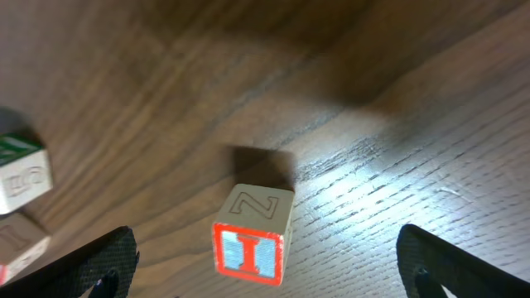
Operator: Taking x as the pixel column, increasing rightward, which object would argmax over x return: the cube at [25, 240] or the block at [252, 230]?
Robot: The block.
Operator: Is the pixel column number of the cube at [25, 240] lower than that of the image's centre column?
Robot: Yes.
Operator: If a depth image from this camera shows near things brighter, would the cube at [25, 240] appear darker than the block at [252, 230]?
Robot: Yes.
